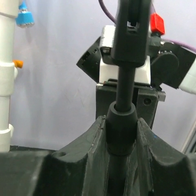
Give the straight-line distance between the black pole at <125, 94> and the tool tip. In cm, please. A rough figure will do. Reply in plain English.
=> From the end effector fingertips to the black pole at <125, 94> it is 4 centimetres.
